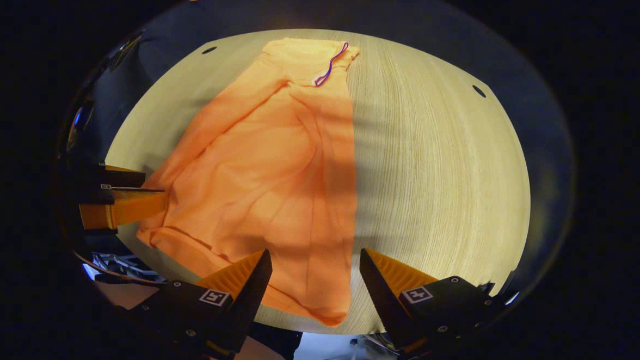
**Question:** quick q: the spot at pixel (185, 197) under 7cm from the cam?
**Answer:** no

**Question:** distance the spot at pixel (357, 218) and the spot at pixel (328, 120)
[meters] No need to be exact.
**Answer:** It comes to 0.12m.

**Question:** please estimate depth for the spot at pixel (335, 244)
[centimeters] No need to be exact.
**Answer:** It's about 15cm away.

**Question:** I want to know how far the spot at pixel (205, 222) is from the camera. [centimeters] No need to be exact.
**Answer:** Somewhere near 15cm.

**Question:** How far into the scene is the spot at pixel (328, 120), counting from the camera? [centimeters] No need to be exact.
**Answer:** Looks like 19cm.

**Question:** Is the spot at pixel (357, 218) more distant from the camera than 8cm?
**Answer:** yes

